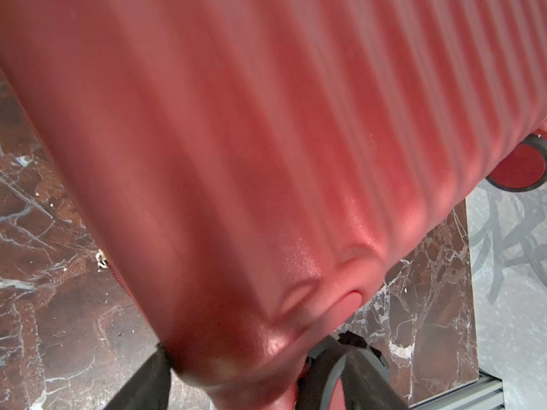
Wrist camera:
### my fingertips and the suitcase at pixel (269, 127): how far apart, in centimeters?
8.0

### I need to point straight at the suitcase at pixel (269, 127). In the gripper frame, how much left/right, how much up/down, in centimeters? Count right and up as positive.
0.5, 7.1

